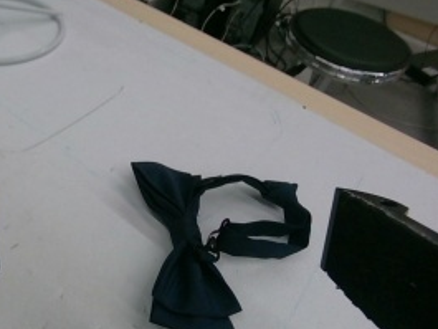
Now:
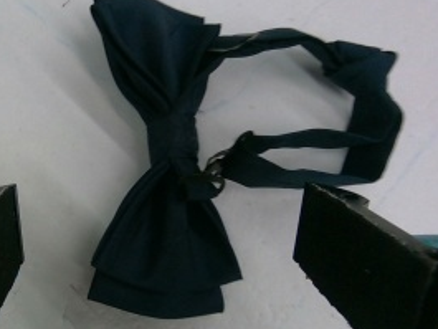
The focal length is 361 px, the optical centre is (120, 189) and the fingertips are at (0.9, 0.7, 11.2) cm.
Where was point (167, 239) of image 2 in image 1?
[192, 283]
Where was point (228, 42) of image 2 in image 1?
[207, 180]
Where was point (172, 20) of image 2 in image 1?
[175, 174]
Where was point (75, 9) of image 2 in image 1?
[118, 172]
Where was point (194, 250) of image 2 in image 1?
[209, 292]
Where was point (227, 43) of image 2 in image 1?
[206, 181]
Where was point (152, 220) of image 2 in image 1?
[181, 275]
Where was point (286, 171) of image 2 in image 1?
[253, 243]
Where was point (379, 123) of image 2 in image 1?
[299, 219]
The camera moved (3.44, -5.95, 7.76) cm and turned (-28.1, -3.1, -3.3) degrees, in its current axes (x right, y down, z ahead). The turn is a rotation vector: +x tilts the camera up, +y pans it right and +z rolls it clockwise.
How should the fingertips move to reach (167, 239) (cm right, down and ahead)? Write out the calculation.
Same point in image 1: (192, 283)
Lens distortion: small
Corrected for the turn = (192, 283) rotated by (28.1, 3.1, 3.3) degrees = (212, 107)
Parallax in y = 107 - 239 = -132 px
Pixels from centre = 107 - 189 = -82 px
Depth = (focal length * move down - pixels from centre * move ahead) / parallax = (361 * (-5.95) - (-82) * 7.76) / (-132) = (-2147.95 - (-636.32)) / (-132) = -1511.63 / (-132) = 11.5 cm
Right of the camera = (x - centre x) * depth / focal length = (167 - 120) * 11.5 / 361 = 1.5 cm
Down from the camera = (y - centre y) * depth / focal length = (239 - 189) * 11.5 / 361 = 1.6 cm
From the fingertips = (right, down, depth) - fingertips = (1.5, 1.6, 11.5) - (0.9, 0.7, 11.2) = (0.6, 0.9, 0.3) cm
Between the fingers? yes
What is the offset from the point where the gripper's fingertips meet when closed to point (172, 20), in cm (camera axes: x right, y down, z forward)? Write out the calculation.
Same point in image 1: (175, 174)
Lens distortion: small
Corrected for the turn = (175, 174) rotated by (28.1, 3.1, 3.3) degrees = (213, -20)
Parallax in x = 213 - 172 = 41 px
Pixels from centre = 213 - 120 = 93 px
Depth = (focal length * move right - pixels from centre * move ahead) / parallax = (361 * 3.44 - 93 * 7.76) / 41 = (1241.84 - 721.68) / 41 = 520.16 / 41 = 12.7 cm
Right of the camera = (x - centre x) * depth / focal length = (172 - 120) * 12.7 / 361 = 1.8 cm
Down from the camera = (y - centre y) * depth / focal length = (20 - 189) * 12.7 / 361 = -5.9 cm
From the fingertips = (right, down, depth) - fingertips = (1.8, -5.9, 12.7) - (0.9, 0.7, 11.2) = (0.9, -6.6, 1.5) cm
Between the fingers? no
